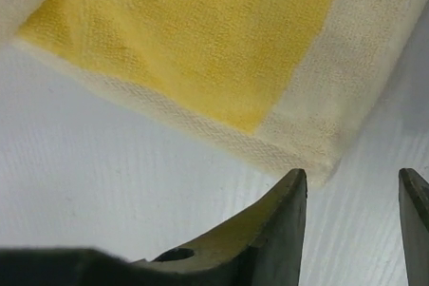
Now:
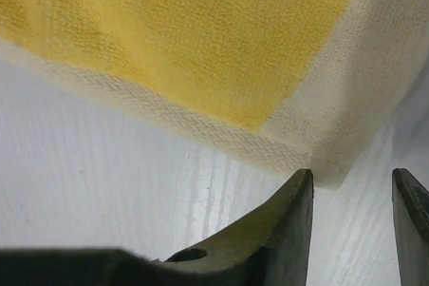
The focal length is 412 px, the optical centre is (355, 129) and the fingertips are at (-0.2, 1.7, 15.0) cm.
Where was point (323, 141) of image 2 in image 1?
[308, 144]
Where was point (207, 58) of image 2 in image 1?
[207, 69]
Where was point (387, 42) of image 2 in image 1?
[358, 56]
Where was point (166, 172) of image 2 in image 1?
[187, 173]
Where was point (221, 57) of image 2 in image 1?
[219, 68]
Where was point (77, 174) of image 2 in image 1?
[114, 173]
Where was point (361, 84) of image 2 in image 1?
[337, 92]
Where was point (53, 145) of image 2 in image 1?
[96, 147]
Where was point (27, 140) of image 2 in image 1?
[72, 140]
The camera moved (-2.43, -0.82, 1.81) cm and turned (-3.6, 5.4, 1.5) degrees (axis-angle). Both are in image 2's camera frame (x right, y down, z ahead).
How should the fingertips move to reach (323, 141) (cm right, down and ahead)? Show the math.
Match in image 1: (308, 144)
Lens distortion: small
With the camera's turn undone = (308, 144) rotated by (3.6, -5.4, -1.5) degrees = (268, 120)
Shift in x = 268 − 323 = -55 px
Pixels from centre = 268 − 355 = -87 px
Depth = (focal length × move right − pixels from centre × move ahead) ÷ shift = (412 × (-2.43) − (-87) × 1.81) ÷ (-55) = (-1001.16 − (-157.47)) ÷ (-55) = -843.69 ÷ (-55) = 15.3 cm
Right of the camera = (x − centre x) × depth ÷ focal length = (323 − 355) × 15.3 ÷ 412 = -1.2 cm
Down from the camera = (y − centre y) × depth ÷ focal length = (141 − 129) × 15.3 ÷ 412 = 0.4 cm
From the fingertips = (right, down, depth) − fingertips = (-1.2, 0.4, 15.3) − (-0.2, 1.7, 15.0) = (-1.0, -1.3, 0.3) cm
Is that point where the fingertips would close? maybe
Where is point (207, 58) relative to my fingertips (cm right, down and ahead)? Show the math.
Match in image 1: (207, 69)
Lens distortion: small
With the camera's turn undone = (207, 69) rotated by (3.6, -5.4, -1.5) degrees = (158, 44)
Shift in x = 158 − 207 = -49 px
Pixels from centre = 158 − 355 = -197 px
Depth = (focal length × move right − pixels from centre × move ahead) ÷ shift = (412 × (-2.43) − (-197) × 1.81) ÷ (-49) = (-1001.16 − (-356.57)) ÷ (-49) = -644.59 ÷ (-49) = 13.2 cm
Right of the camera = (x − centre x) × depth ÷ focal length = (207 − 355) × 13.2 ÷ 412 = -4.7 cm
Down from the camera = (y − centre y) × depth ÷ focal length = (58 − 129) × 13.2 ÷ 412 = -2.3 cm
From the fingertips = (right, down, depth) − fingertips = (-4.7, -2.3, 13.2) − (-0.2, 1.7, 15.0) = (-4.5, -4.0, -1.8) cm
Is that point where the fingertips would close? no
